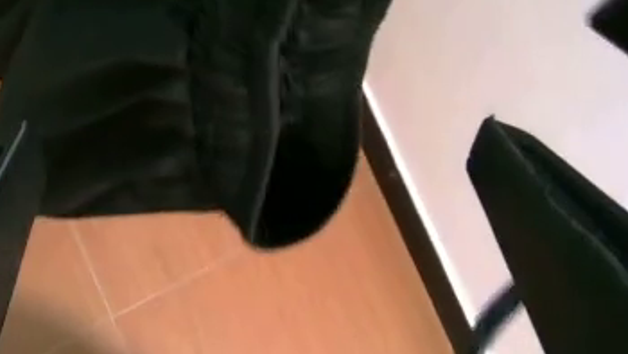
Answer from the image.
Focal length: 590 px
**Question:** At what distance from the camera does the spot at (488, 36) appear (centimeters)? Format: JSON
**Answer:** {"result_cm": 130.8}

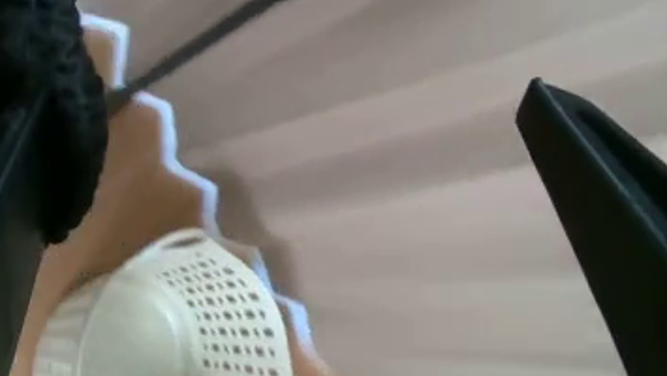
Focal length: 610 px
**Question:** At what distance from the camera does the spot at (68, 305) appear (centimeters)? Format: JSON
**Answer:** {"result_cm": 107.3}

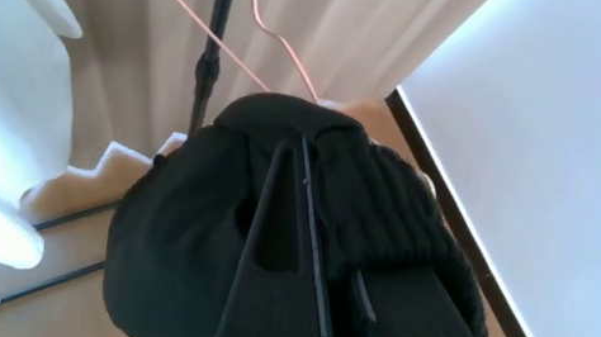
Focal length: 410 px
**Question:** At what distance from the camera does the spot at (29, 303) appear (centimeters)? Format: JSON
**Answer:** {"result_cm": 110.2}

